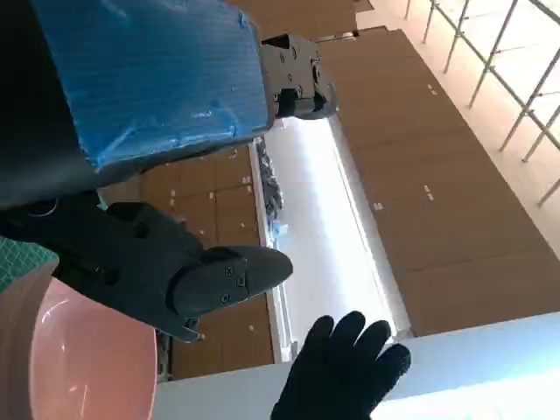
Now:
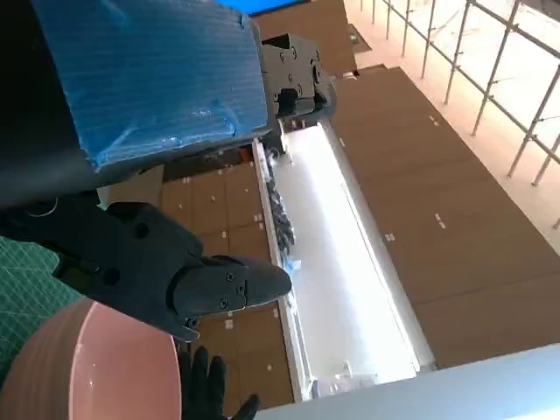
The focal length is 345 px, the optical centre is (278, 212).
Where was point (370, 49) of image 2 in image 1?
[372, 8]
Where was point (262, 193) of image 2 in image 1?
[251, 156]
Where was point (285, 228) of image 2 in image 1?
[274, 192]
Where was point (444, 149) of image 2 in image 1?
[440, 119]
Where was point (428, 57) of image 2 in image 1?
[432, 20]
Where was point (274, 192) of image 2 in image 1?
[264, 154]
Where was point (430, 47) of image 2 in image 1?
[435, 10]
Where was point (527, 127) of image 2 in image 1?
[524, 101]
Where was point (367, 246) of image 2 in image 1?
[354, 214]
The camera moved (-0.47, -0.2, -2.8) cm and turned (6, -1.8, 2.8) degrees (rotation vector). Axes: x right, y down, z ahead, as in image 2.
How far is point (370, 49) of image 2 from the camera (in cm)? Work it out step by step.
Match in image 1: (372, 8)
Lens distortion: small
With the camera's turn undone = (372, 8) rotated by (-6, 1.8, -2.8) degrees = (369, 48)
Parallax in x = 369 - 370 = -1 px, too small to triangulate
Depth ~ 431.4 cm
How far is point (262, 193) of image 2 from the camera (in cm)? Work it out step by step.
Match in image 1: (251, 156)
Lens distortion: small
With the camera's turn undone = (251, 156) rotated by (-6, 1.8, -2.8) degrees = (260, 194)
Parallax in x = 260 - 262 = -2 px, too small to triangulate
Depth ~ 259.9 cm
